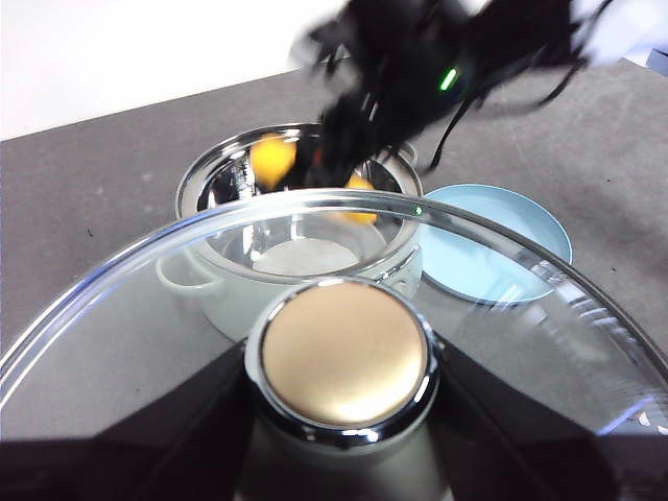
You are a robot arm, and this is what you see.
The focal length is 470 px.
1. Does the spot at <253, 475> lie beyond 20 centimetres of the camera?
no
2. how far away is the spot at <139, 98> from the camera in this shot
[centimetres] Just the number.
81.3
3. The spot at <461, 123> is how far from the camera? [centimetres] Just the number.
79.8
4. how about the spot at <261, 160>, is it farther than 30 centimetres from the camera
yes
